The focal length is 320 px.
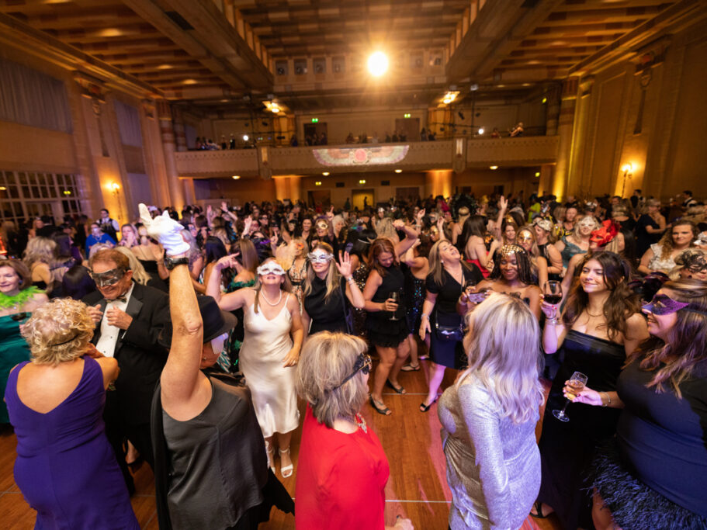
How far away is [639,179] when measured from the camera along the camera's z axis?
11623 mm

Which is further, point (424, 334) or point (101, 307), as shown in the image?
point (424, 334)

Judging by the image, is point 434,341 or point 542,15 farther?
point 542,15

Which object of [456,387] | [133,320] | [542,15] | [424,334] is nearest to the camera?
[456,387]

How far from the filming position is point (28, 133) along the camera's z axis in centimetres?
985

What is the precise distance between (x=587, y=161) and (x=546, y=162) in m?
1.74

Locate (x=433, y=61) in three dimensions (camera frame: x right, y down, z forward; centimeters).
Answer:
(383, -977, 1553)

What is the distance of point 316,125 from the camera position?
2067 centimetres

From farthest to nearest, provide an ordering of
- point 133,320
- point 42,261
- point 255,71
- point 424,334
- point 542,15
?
point 255,71 → point 542,15 → point 42,261 → point 424,334 → point 133,320

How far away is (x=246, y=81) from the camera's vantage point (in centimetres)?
1399

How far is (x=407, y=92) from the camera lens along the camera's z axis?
660 inches

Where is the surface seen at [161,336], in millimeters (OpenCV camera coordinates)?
(-832, 310, 1398)

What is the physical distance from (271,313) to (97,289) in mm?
1440

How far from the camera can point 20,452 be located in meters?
1.49

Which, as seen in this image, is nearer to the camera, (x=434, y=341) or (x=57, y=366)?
(x=57, y=366)

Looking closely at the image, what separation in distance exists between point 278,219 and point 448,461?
9.47 metres

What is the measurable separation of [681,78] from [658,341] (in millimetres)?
13374

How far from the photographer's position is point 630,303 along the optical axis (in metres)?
1.93

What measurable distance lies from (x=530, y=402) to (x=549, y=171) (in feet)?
61.3

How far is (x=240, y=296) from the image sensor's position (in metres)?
2.44

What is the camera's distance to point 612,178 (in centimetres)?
1300

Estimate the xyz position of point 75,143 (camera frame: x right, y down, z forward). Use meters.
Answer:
(-9.98, -4.37, 11.58)

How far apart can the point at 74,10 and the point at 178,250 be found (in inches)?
496
